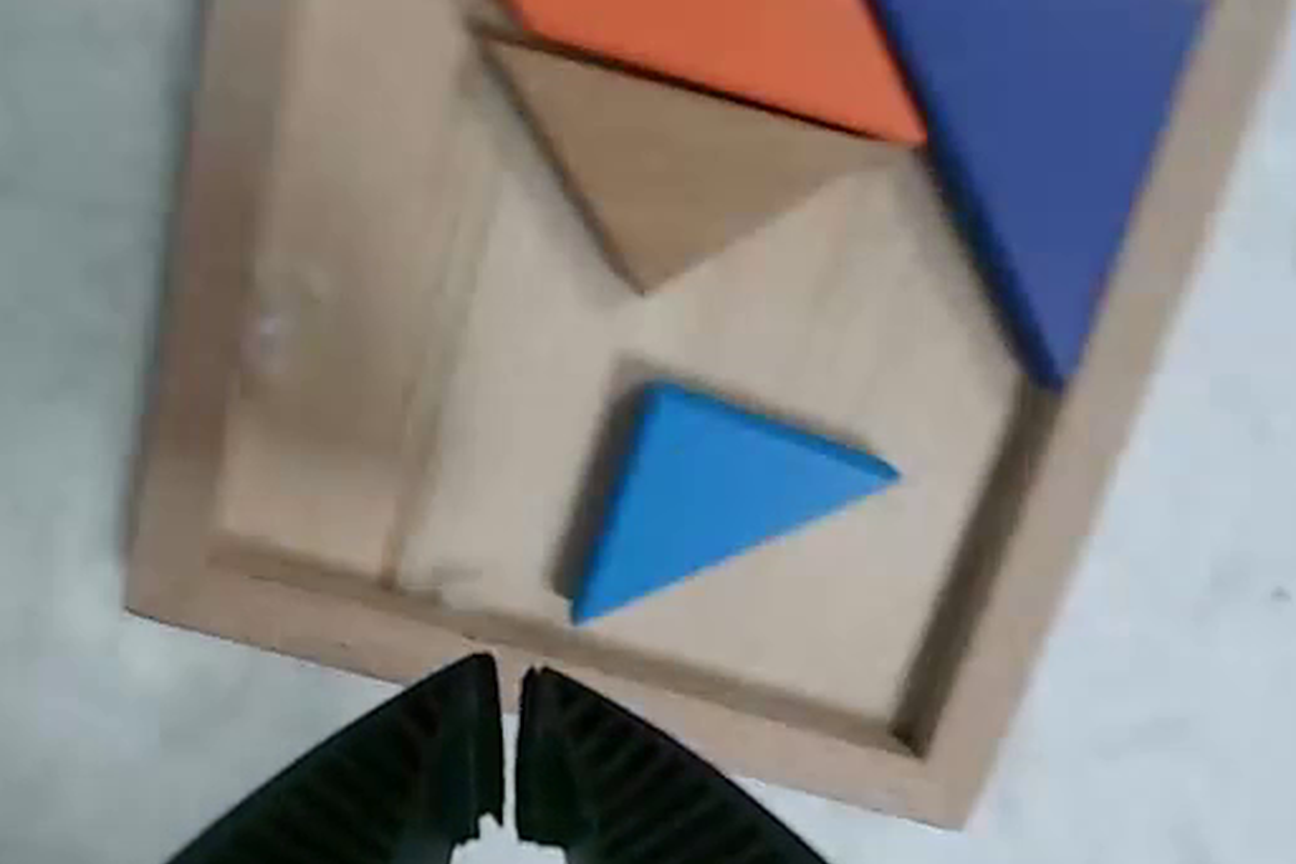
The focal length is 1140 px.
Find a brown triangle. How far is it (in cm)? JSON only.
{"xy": [663, 162], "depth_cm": 15.4}
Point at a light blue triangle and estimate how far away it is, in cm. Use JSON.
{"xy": [706, 488], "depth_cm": 16.6}
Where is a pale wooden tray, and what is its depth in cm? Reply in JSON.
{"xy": [301, 309], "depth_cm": 16.0}
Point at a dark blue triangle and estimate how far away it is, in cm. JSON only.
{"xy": [1032, 79], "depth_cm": 14.9}
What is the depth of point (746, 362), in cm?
16.2
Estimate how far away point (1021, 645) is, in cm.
17.3
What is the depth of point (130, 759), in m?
0.182
